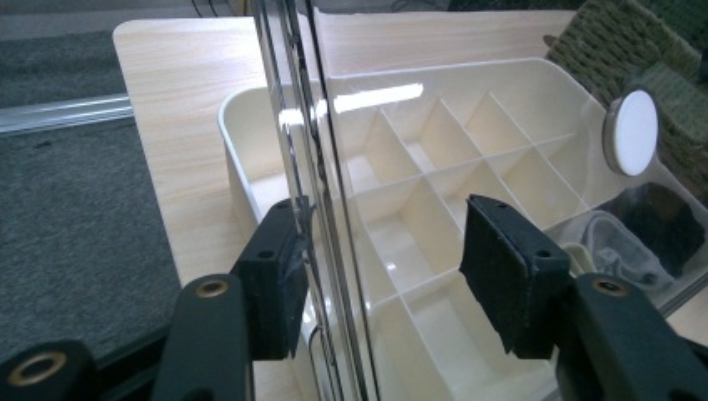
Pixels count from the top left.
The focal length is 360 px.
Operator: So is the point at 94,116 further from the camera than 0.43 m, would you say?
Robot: Yes.
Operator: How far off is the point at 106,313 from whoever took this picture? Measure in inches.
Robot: Close to 29.6 in.
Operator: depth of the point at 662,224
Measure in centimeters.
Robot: Around 24.6 cm.
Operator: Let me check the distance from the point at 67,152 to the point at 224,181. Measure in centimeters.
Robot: Looks like 92.2 cm.
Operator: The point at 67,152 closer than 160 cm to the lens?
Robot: Yes.
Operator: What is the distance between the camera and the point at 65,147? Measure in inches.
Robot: Maybe 36.1 in.
